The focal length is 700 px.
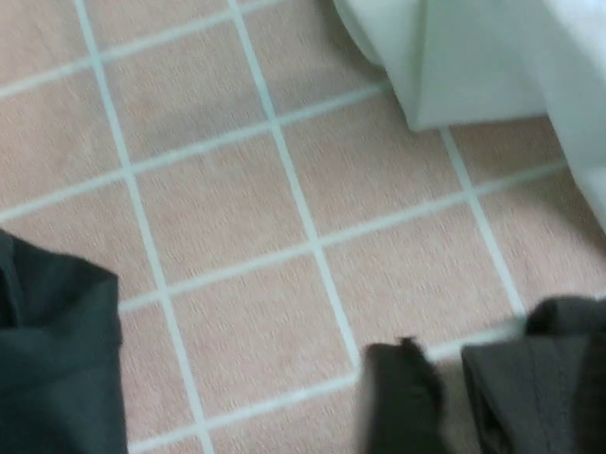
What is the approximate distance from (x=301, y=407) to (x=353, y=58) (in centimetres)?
10.5

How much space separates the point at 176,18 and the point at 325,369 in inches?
4.63

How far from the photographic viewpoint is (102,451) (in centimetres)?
17.5

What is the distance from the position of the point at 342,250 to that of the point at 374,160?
29 mm

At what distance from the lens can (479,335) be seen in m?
0.200

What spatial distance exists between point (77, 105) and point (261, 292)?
82 millimetres

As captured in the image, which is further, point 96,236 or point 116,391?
point 96,236

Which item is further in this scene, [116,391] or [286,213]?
[286,213]

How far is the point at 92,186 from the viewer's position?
0.685 ft

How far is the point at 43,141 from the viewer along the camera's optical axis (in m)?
0.212

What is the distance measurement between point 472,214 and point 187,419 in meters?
0.099

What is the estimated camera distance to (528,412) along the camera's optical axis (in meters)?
0.186

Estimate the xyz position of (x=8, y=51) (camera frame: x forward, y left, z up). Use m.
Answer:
(0.218, 0.094, 0.056)

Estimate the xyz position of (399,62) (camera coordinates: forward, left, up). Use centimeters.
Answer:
(20.7, -2.8, 4.7)

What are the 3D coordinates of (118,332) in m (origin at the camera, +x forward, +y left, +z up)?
(0.182, 0.048, -0.028)

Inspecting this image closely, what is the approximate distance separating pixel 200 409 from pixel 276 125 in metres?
0.086

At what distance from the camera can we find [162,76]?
0.709 ft

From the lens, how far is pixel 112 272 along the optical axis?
20.3 centimetres

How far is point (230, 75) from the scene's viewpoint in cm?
21.6

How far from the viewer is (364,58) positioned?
21.7 centimetres

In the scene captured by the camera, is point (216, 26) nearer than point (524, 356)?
No
